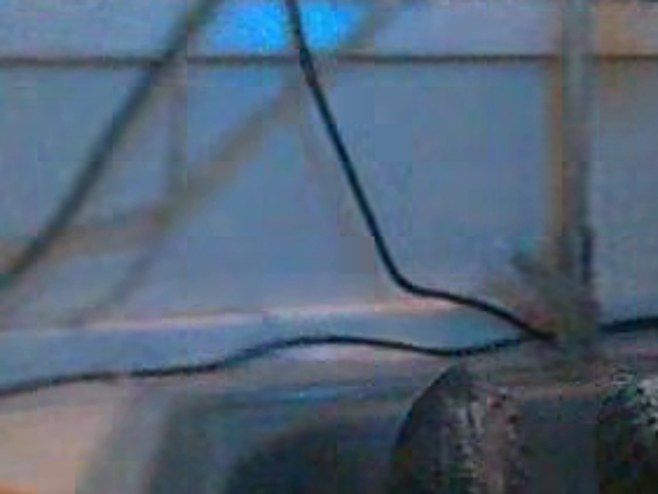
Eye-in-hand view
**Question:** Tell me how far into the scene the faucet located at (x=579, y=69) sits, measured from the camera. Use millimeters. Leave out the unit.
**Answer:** 570

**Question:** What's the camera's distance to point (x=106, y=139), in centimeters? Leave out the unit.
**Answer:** 58.8

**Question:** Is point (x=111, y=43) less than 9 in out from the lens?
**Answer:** no

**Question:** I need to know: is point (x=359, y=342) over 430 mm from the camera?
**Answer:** yes

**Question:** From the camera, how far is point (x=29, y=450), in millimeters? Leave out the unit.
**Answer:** 499

